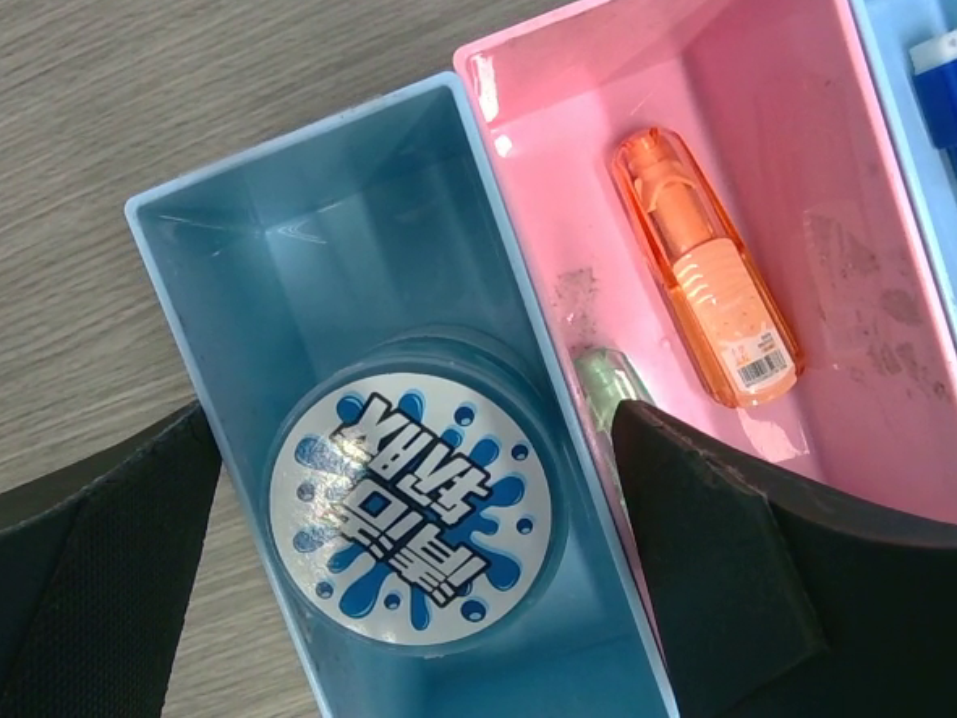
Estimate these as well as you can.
1. Which direction, left or right, aligns the end effector with the pink bin seen at 729,46?
right
2. What distance separates the orange highlighter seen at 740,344 from the camera (mm)? Digits only.
177
3. Where does the blue bin seen at 337,271 sit laterally compared with the fingertips (mm)? Digits only. Positive means left.
28
4. Sideways distance, fingertips to the orange highlighter (mm)? Digits only. Count left as positive.
-87
5. what's the forward distance to the pink bin seen at 729,46 from the fingertips along the approach axis
Give it in mm. Digits only.
76
6. Please report the distance between the lens and the blue bin seen at 337,271. Give it in mm. Digits only.
196
